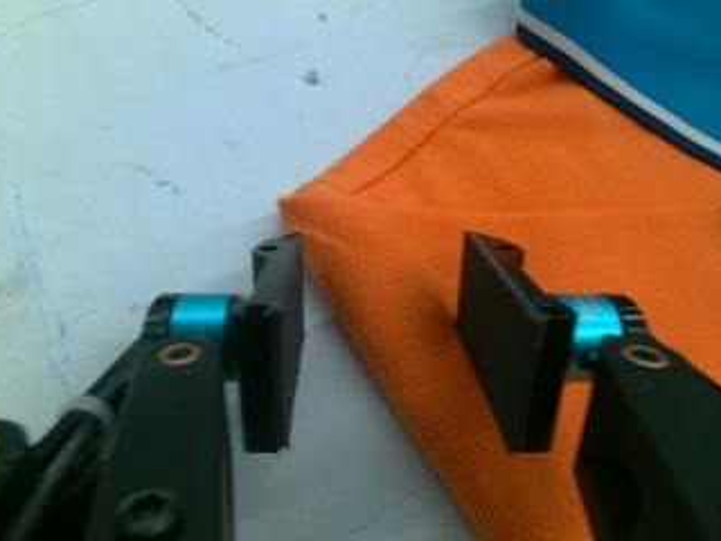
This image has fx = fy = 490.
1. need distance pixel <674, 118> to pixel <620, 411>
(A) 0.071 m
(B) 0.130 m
B
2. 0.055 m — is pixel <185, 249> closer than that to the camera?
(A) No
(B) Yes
A
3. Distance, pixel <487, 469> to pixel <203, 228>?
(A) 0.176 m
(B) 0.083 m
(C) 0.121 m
B
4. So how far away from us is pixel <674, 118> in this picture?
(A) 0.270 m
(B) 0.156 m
B
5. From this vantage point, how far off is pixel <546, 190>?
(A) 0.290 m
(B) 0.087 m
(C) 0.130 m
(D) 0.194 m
C
